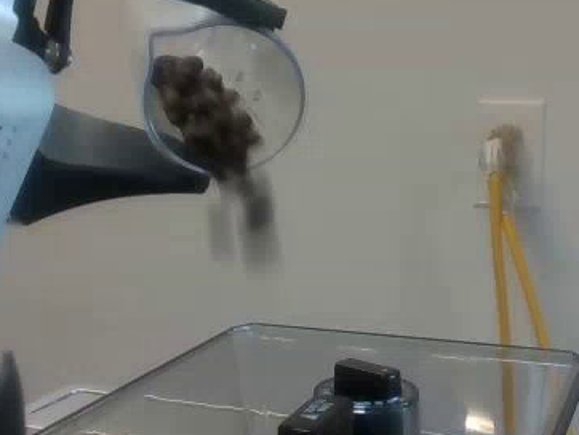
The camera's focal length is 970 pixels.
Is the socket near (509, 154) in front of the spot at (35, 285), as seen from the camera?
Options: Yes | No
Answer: Yes
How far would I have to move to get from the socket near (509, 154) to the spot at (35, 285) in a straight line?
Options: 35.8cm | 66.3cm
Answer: 66.3cm
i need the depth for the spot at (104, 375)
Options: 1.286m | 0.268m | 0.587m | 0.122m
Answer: 1.286m
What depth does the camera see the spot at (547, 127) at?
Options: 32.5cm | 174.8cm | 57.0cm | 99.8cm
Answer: 99.8cm
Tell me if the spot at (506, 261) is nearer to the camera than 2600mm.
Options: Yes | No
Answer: Yes
